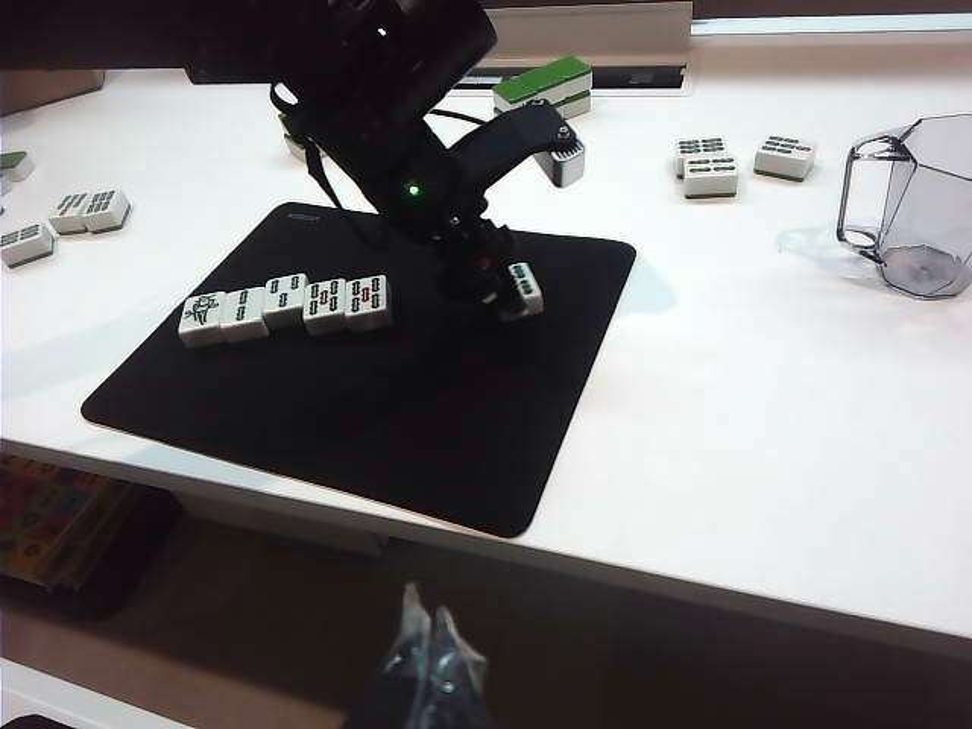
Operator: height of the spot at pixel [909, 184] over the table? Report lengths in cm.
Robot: Its height is 8.6 centimeters.
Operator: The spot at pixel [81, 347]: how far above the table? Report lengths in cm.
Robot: Its height is 0.0 centimeters.
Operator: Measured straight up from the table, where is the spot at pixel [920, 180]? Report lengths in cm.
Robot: It's 9.2 centimeters up.
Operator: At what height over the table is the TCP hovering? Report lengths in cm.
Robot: The tips are 26.8 centimeters up.
